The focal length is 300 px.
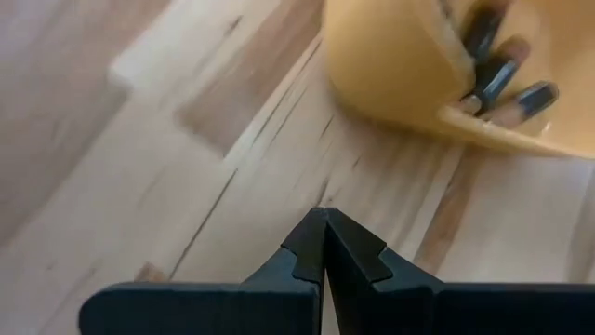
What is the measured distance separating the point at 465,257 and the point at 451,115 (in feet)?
0.268

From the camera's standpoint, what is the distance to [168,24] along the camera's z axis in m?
0.099

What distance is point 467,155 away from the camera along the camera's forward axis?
0.478 feet

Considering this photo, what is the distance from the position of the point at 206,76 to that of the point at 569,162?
209 mm

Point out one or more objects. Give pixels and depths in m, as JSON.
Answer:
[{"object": "yellow tray", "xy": [400, 65], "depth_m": 0.078}]

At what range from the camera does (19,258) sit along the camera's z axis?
0.261 ft

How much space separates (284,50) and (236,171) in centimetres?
5.0

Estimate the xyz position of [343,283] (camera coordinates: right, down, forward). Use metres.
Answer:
(0.011, 0.029, 0.079)

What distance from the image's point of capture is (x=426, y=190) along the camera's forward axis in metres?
0.135

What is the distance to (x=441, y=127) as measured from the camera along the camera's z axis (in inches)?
4.10

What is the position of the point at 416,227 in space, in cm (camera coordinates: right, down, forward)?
(5.0, 2.5, 13.0)

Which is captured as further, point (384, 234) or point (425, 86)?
point (384, 234)

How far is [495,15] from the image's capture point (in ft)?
0.464

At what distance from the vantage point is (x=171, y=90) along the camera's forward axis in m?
0.098

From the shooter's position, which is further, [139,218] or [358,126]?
[358,126]

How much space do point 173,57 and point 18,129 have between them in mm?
47

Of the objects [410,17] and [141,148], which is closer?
[410,17]

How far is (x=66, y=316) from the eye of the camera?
82 millimetres
